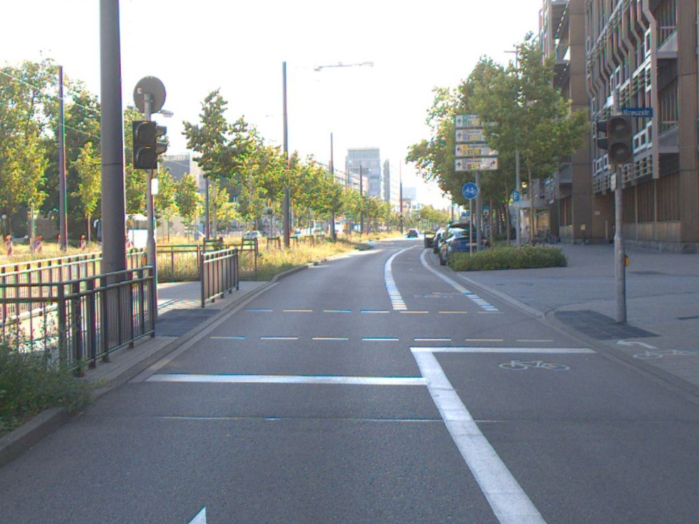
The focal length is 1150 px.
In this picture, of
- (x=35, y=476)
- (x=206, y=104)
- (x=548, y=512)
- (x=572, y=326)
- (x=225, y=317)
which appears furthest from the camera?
(x=206, y=104)

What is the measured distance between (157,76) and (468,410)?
10648 mm

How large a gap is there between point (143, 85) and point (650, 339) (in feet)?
29.1

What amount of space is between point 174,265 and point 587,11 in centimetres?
5348

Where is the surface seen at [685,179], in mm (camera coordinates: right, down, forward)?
(14836, -3439, 50386)

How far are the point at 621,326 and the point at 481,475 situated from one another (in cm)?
1029

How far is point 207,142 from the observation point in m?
34.1

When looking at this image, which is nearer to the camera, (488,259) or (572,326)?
(572,326)

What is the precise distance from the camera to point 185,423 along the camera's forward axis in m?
8.95

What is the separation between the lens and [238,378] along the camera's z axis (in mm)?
11573

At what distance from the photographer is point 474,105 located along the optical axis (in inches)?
2159

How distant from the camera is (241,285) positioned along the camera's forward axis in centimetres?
2813

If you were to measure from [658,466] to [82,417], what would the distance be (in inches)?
174

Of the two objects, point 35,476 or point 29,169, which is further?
point 29,169

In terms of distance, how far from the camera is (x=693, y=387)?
1110cm

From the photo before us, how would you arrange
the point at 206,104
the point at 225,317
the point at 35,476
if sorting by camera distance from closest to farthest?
the point at 35,476 → the point at 225,317 → the point at 206,104

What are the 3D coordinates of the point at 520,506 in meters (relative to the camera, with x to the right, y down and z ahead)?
(0.96, 1.30, 6.46)

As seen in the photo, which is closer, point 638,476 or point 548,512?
point 548,512

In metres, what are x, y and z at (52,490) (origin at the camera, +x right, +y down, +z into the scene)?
(-1.74, 1.27, 6.75)

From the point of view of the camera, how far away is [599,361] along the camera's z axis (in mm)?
13085

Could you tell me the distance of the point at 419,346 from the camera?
1458 cm

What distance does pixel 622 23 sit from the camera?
57992 mm

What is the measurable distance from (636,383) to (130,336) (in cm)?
621
